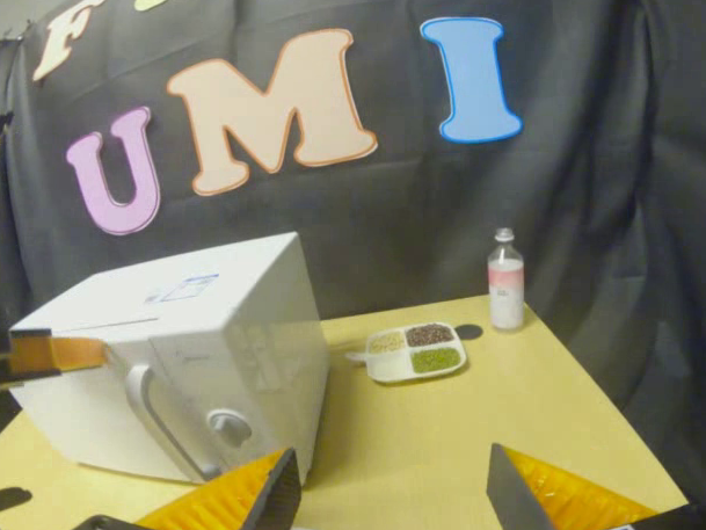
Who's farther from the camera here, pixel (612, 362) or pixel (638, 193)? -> pixel (612, 362)
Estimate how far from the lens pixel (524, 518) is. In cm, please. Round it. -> 8 cm
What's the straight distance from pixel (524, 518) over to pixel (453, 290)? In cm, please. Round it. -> 69 cm
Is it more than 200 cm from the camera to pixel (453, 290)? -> no
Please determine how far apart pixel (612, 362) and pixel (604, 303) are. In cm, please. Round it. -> 19 cm
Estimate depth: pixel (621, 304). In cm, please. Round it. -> 70 cm
